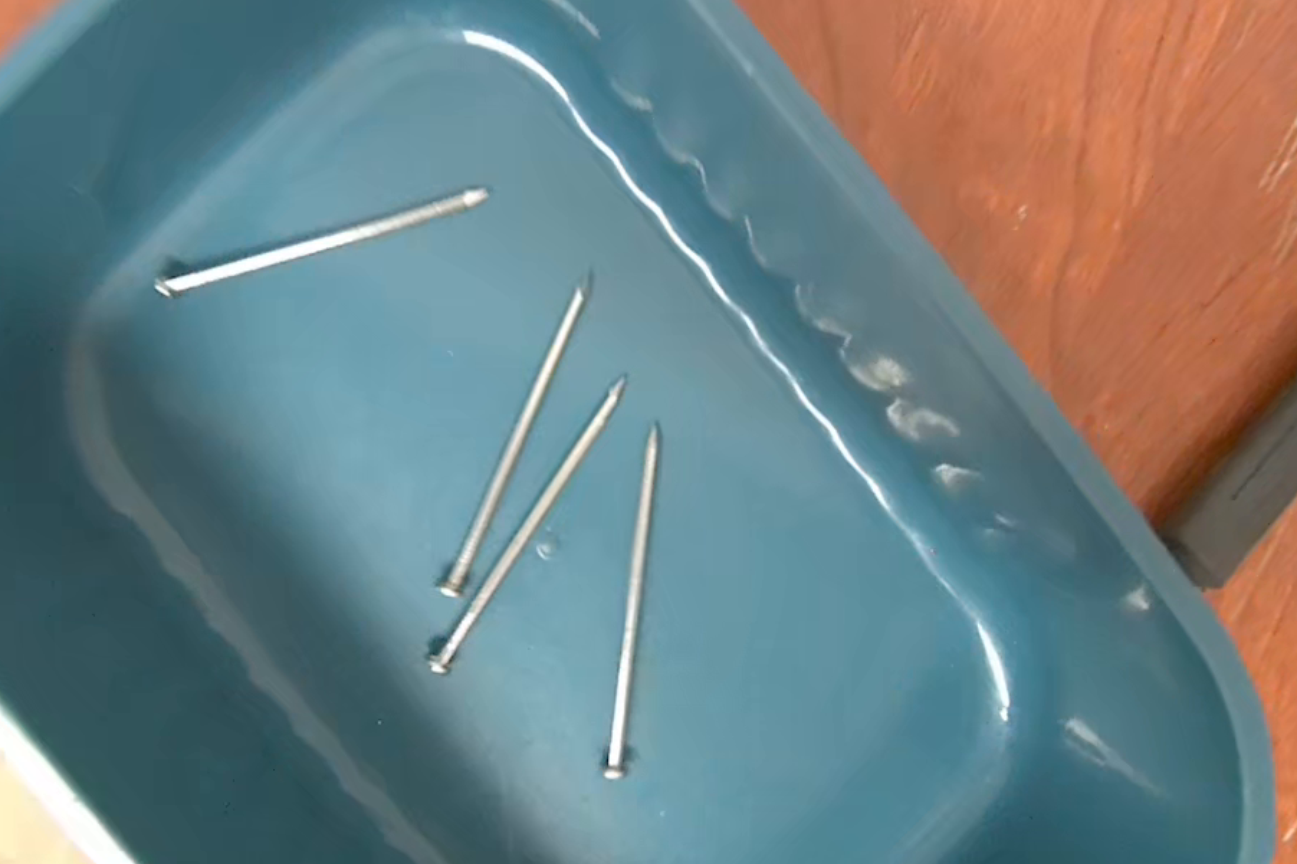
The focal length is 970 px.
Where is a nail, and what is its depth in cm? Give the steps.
Location: (456, 578)
Edge pixels: (447, 594), (590, 286)
Size in pixels = √((590 − 447)² + (594 − 286)²) = 340 px
True size ≈ 7.2 cm
Depth = focal length × true size / size in pixels = 970 × 7.2 / 340 = 20.5 cm
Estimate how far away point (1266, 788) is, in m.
0.161
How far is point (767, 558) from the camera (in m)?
0.222
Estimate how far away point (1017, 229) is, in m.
0.227
